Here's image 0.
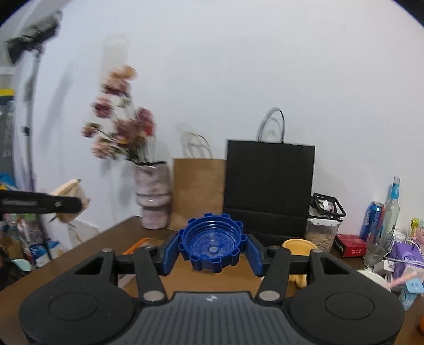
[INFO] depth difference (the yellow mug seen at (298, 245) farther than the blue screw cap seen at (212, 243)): 338 millimetres
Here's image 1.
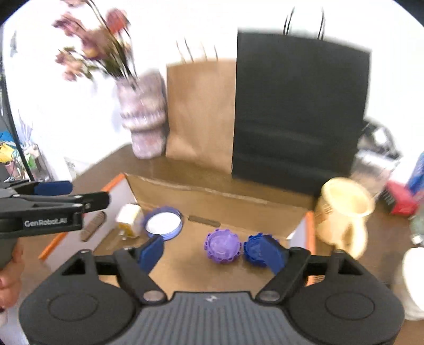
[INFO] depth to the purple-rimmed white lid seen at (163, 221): 338 millimetres
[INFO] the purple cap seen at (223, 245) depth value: 279 millimetres
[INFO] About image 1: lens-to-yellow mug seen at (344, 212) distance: 247 millimetres
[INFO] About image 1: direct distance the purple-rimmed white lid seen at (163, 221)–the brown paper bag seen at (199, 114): 268 millimetres
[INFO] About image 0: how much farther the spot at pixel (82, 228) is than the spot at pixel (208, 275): 609 millimetres
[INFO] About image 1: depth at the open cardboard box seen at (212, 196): 310 millimetres
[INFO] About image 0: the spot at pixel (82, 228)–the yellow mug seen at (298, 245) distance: 1241 millimetres
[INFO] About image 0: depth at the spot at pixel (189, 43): 605 millimetres
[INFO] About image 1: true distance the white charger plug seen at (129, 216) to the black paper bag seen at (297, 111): 348 millimetres
